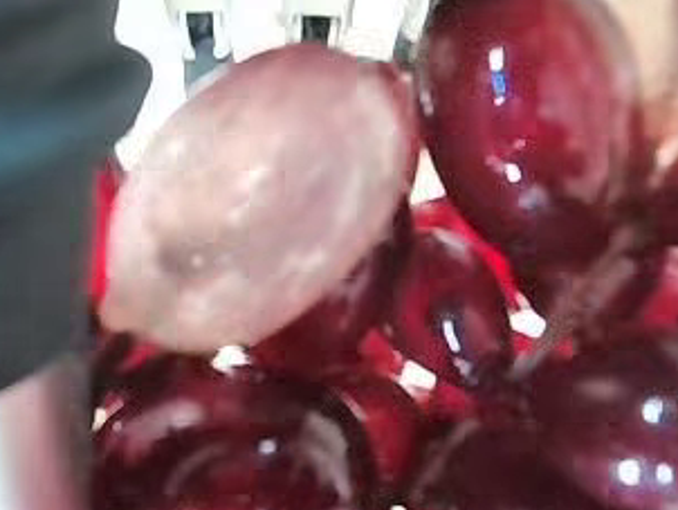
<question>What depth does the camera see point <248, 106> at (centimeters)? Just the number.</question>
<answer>9.5</answer>
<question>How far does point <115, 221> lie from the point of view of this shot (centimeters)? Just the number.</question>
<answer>9.7</answer>
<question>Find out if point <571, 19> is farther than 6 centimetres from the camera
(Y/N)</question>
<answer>Y</answer>
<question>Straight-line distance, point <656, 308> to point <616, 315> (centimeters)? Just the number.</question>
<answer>0.6</answer>
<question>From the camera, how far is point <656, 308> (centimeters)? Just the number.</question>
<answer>11.1</answer>
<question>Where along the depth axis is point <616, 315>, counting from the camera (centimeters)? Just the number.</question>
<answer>11.0</answer>
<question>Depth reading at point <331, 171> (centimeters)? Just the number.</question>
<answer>9.6</answer>
